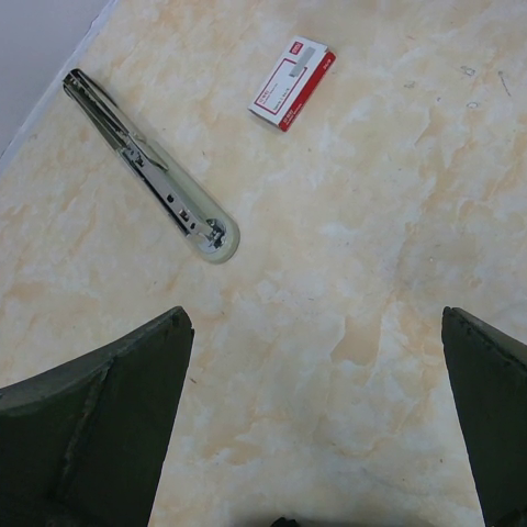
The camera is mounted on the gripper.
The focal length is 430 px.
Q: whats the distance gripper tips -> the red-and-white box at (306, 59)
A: 24.3 cm
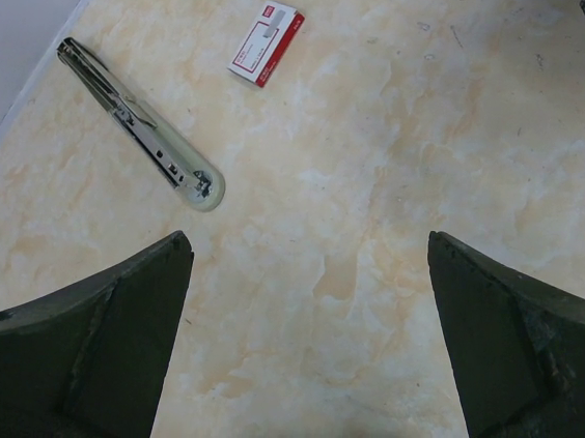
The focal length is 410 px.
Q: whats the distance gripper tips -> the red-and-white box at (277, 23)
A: 24.2 cm
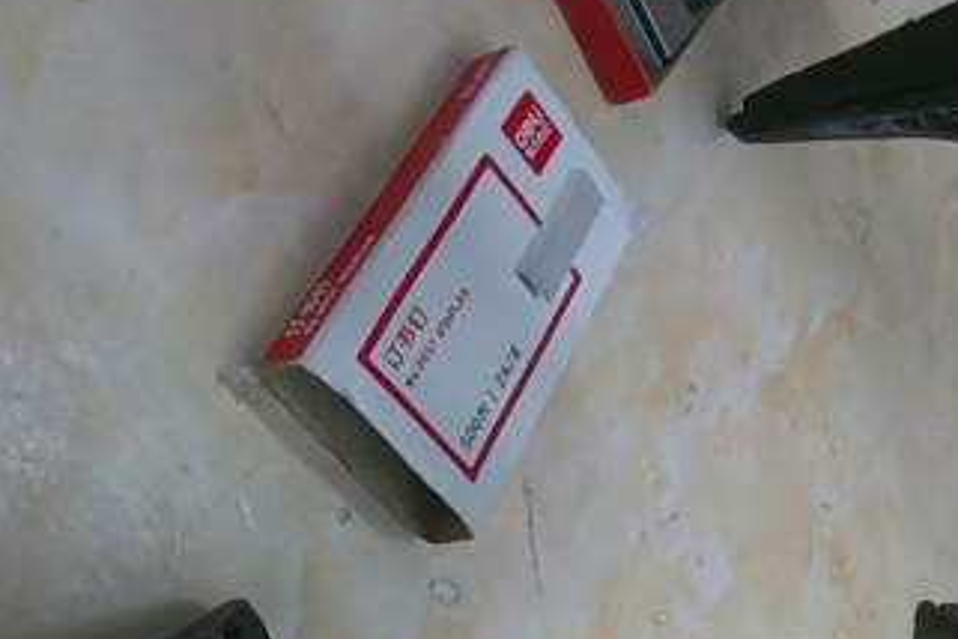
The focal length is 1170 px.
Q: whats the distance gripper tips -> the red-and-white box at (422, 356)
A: 4.6 cm
